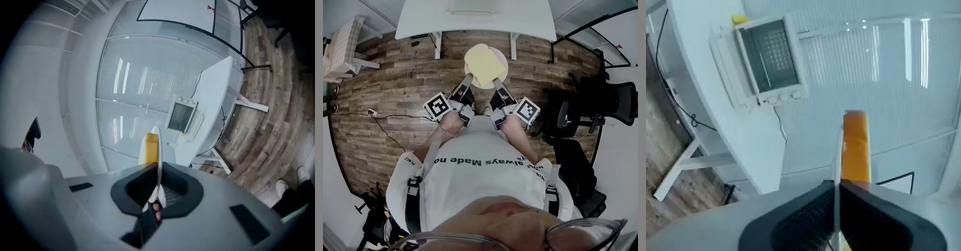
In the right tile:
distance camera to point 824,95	1103 mm
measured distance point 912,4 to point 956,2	390 mm
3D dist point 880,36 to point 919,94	561 mm
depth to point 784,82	824 mm
